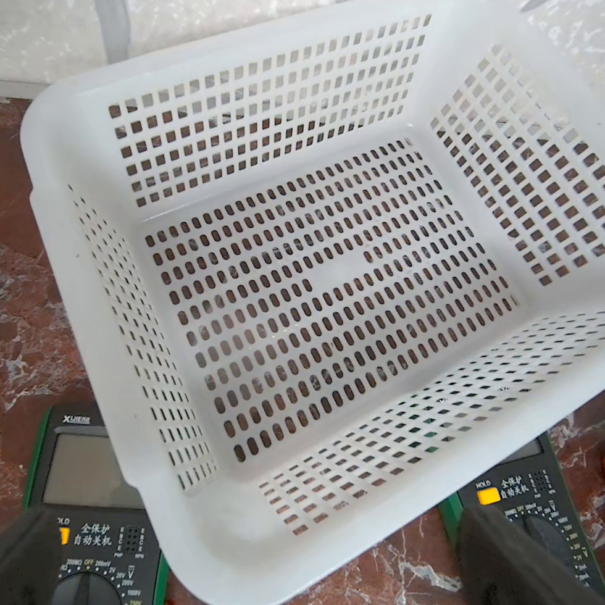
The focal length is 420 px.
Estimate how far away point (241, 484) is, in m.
0.26
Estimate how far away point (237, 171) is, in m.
0.33
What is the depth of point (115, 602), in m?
0.21
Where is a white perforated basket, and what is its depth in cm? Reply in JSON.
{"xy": [373, 247], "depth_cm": 33.3}
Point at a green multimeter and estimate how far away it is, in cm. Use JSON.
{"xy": [113, 575], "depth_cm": 21.7}
